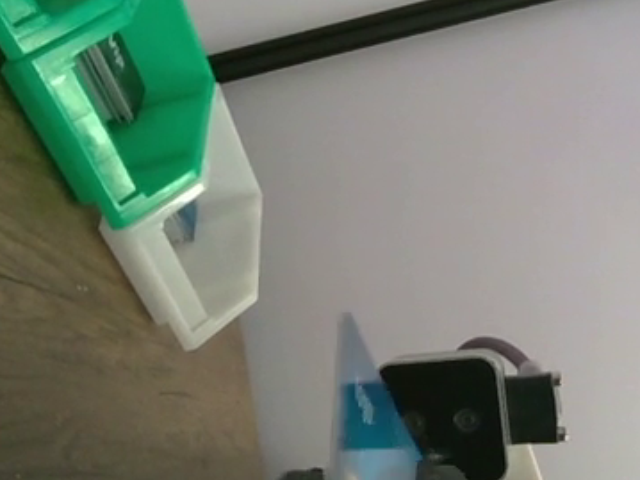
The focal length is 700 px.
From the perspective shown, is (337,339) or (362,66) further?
(362,66)

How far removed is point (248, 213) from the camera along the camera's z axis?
635 mm

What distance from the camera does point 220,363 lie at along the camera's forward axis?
68.0cm

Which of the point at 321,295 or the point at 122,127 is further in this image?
the point at 321,295

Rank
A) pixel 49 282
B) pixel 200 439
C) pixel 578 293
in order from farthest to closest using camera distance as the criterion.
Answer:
1. pixel 578 293
2. pixel 200 439
3. pixel 49 282

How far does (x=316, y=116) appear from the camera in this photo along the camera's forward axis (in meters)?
0.897

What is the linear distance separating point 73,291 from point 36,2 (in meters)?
0.169

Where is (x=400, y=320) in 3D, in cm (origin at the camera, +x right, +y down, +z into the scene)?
(9.3, 9.3, 80.0)

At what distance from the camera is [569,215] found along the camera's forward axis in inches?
31.39

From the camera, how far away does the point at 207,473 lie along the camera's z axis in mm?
583

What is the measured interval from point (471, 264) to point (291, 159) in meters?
0.261

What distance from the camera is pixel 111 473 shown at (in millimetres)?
432

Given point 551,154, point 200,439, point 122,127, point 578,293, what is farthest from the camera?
point 551,154

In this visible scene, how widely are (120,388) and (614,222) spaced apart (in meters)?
0.578

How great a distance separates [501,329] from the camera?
0.776 m

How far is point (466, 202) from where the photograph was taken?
32.51 inches

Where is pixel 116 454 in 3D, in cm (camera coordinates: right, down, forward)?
(-12.8, 13.5, 44.5)

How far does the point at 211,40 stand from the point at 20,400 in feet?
2.051

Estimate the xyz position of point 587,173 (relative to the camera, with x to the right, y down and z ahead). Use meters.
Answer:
(0.316, -0.078, 0.807)

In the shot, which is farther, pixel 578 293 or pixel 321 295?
pixel 321 295

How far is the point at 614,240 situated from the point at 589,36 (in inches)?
10.43

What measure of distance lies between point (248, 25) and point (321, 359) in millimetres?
418

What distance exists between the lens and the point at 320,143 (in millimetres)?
885
